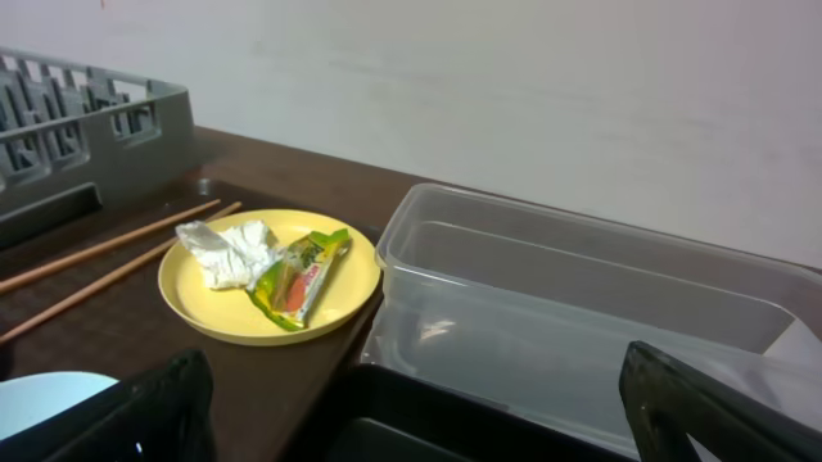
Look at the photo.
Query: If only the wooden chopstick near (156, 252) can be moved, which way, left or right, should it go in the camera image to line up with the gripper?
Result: right
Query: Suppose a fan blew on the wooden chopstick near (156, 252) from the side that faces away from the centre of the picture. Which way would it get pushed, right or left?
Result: right
